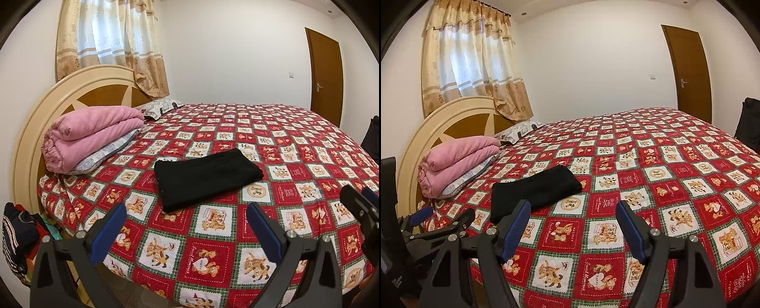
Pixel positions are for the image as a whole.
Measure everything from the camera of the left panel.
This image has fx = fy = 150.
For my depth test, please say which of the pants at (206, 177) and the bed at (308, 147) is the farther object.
The bed
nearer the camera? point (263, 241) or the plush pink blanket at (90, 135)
Point (263, 241)
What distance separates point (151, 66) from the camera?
55.4 inches
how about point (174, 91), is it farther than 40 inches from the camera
Yep
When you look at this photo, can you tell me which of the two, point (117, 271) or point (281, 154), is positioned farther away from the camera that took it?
Point (281, 154)
